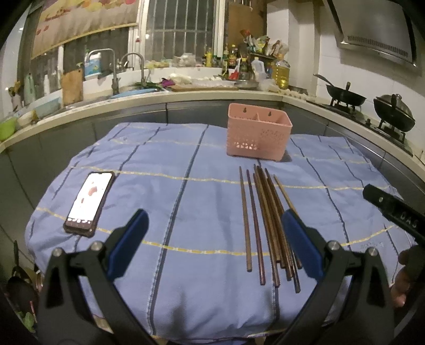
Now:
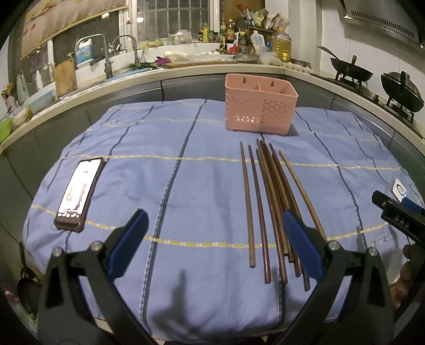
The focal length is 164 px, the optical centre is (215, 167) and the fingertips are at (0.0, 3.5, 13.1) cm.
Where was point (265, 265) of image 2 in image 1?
[260, 270]
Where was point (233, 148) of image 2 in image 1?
[232, 171]
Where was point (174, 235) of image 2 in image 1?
[181, 243]
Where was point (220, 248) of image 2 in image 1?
[221, 254]
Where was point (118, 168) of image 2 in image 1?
[128, 183]
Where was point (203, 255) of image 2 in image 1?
[206, 260]
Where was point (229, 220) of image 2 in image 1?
[230, 232]
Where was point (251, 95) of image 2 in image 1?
[250, 124]
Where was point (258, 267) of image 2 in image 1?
[254, 272]
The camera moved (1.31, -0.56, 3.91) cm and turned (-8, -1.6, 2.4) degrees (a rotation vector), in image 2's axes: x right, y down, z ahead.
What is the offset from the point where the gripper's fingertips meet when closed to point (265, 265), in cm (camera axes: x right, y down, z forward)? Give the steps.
Match in image 1: (260, 270)
Lens distortion: too large to triangulate
Estimated depth ≈ 16.2 cm
Right of the camera ≈ 5.9 cm
Down from the camera ≈ 11.6 cm
Offset = (right, down, depth) - fingertips = (5.9, 11.6, 16.2) - (0.0, 3.5, 13.1) = (5.9, 8.1, 3.1) cm
Between the fingers? no
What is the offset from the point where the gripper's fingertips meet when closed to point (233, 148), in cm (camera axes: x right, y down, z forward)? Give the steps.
Match in image 1: (232, 171)
Lens distortion: small
Corrected for the turn = (232, 171) rotated by (8, 1.6, -2.4) degrees = (236, 147)
Shift in x = 236 - 233 = 3 px, too small to triangulate
Estimated depth ≈ 31.9 cm
Right of the camera ≈ 3.5 cm
Down from the camera ≈ -3.9 cm
Offset = (right, down, depth) - fingertips = (3.5, -3.9, 31.9) - (0.0, 3.5, 13.1) = (3.5, -7.4, 18.8) cm
Between the fingers? no
